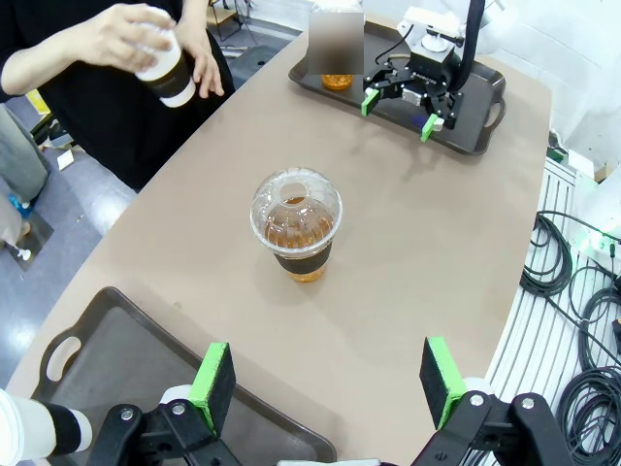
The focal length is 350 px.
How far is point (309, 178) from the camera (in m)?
0.33
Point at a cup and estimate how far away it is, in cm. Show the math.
Location: (296, 213)
Endpoints: (251, 208), (333, 235)
Apparent size = √((333 − 251)² + (235 − 208)²) = 86 px
True size ≈ 8.3 cm
Distance = focal length × true size ÷ apparent size = 350 × 8.3 ÷ 86 = 33.8 cm
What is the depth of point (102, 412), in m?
0.38
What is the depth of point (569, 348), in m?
0.54
